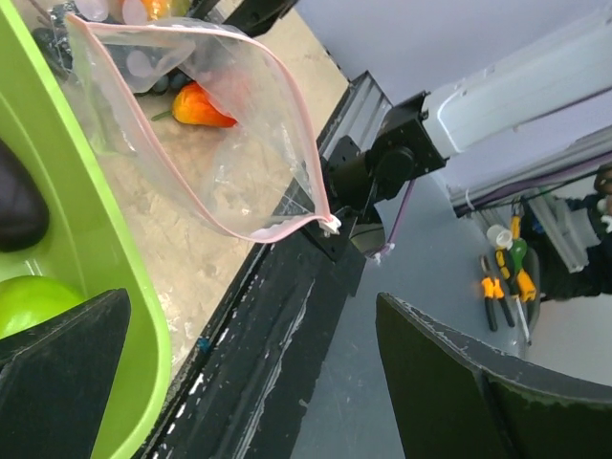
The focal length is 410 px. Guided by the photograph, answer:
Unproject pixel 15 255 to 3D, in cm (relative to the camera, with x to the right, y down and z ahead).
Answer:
(-18.6, 1.7, 24.8)

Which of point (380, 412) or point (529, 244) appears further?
point (529, 244)

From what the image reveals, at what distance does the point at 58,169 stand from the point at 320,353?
294 millimetres

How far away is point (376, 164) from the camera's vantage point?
44.7 centimetres

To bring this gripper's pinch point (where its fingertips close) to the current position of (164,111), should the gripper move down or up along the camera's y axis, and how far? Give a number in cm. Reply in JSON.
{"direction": "up", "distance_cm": 13.7}

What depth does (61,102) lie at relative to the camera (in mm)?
226

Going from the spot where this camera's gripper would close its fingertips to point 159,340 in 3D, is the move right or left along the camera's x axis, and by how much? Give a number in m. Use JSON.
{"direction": "left", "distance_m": 0.062}

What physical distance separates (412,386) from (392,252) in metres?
0.487

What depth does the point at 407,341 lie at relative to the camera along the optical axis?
0.115 m

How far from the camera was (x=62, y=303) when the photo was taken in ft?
0.672

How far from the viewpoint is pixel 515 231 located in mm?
1003

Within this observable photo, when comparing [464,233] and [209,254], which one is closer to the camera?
[209,254]

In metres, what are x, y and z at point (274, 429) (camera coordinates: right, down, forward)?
(-0.027, 0.172, 0.351)

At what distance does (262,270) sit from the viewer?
404 millimetres

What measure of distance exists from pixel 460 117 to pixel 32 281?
371 millimetres

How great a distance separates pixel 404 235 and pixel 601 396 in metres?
0.573

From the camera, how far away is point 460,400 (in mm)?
84

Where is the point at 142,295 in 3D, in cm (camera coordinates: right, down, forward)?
(-9.3, 3.8, 22.7)

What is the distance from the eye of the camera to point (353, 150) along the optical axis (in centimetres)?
59.4

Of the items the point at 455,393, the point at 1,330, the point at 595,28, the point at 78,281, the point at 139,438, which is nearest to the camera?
the point at 455,393

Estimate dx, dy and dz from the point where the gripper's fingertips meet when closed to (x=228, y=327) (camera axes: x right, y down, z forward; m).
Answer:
(-0.048, 0.060, 0.207)

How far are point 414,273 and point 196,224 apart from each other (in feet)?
1.183

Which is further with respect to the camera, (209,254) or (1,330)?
(209,254)

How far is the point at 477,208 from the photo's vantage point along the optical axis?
79.5 centimetres

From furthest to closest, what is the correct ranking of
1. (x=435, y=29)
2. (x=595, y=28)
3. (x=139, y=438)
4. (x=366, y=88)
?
(x=366, y=88) > (x=435, y=29) > (x=595, y=28) > (x=139, y=438)

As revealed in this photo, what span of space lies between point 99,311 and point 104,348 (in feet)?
0.043

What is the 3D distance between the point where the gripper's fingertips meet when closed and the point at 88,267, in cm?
15.3
